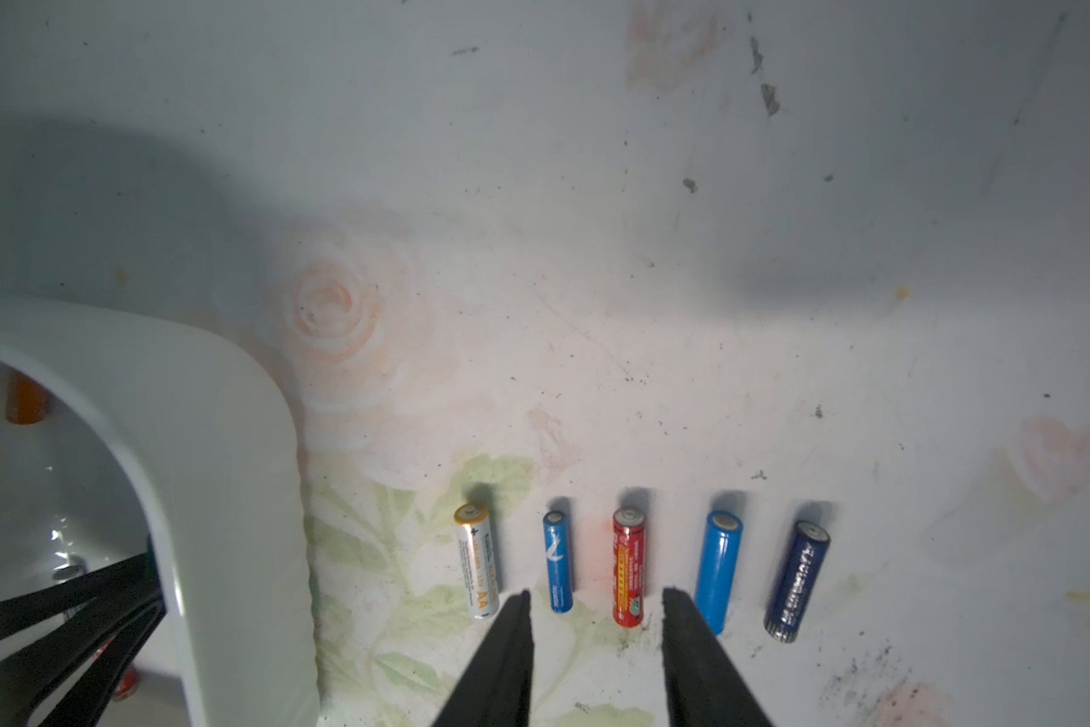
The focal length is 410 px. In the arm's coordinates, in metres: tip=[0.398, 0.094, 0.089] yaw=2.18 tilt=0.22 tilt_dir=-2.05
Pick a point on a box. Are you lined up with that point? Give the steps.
Box: pixel (208, 440)
Going straight down, the gripper lands at: (606, 454)
Error right in the picture ≈ -0.126 m
Error up in the picture ≈ 0.018 m
Picture right, in the arm's axes = (cos(yaw), sin(yaw)) = (cos(2.18), sin(2.18)) = (-0.572, 0.820)
Picture up, in the arm's axes = (-sin(yaw), cos(yaw)) = (-0.820, -0.572)
Move = error right × picture right + error up × picture up = -0.126 × (-0.572, 0.820) + 0.018 × (-0.820, -0.572) = (0.057, -0.114) m
New position = tip + move = (0.398, 0.094) + (0.057, -0.114) = (0.455, -0.020) m
Length of the move = √(0.057² + (-0.114)²) = 0.127 m
Lined up (within 0.02 m)? 0.127 ≥ 0.02, so no
